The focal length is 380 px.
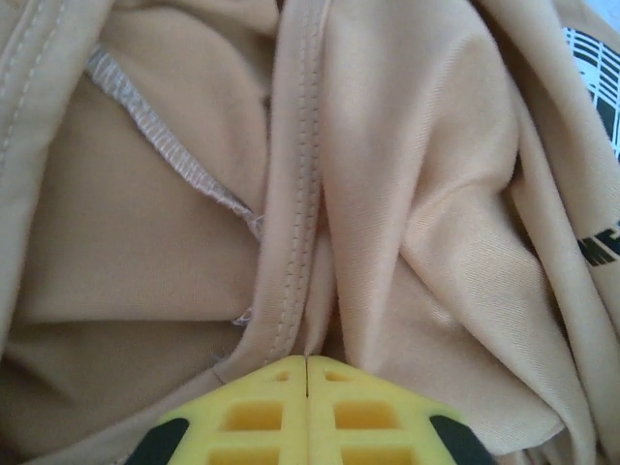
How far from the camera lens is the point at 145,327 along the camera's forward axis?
0.096m

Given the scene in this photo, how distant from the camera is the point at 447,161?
0.304 ft

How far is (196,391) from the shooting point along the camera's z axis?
93mm

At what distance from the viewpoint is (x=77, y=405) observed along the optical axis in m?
0.093

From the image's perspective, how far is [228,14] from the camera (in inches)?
3.86

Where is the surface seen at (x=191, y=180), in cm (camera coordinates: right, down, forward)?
(-2.8, -1.3, 9.5)

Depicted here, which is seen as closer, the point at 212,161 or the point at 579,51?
the point at 212,161

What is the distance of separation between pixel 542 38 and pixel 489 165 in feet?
0.111

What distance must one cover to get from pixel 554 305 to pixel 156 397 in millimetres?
108

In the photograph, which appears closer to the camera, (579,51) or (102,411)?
(102,411)

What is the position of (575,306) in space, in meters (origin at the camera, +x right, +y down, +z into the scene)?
(0.071, 0.019, 0.098)

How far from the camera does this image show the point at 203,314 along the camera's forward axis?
9.4 cm

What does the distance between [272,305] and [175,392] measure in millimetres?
33

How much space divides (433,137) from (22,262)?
10.0 centimetres

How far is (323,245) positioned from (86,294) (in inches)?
2.24

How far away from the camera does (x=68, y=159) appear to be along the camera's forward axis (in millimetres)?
90

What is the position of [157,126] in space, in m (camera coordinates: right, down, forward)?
(-0.037, -0.027, 0.094)

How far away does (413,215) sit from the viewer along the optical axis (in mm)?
94

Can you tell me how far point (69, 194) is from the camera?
0.091 m

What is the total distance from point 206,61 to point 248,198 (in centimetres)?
3.7

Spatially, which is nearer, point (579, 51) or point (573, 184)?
point (573, 184)
